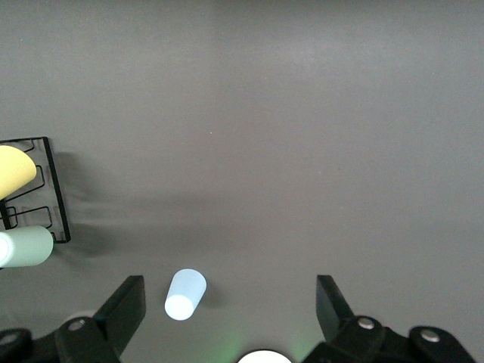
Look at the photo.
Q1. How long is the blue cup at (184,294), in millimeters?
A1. ~103 millimeters.

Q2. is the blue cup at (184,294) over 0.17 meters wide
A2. No.

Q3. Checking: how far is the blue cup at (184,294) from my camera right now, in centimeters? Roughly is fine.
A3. ~56 centimeters.

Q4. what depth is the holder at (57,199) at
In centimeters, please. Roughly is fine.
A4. ~61 centimeters.

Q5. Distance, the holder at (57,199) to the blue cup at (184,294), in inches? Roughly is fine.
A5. ~13 inches.

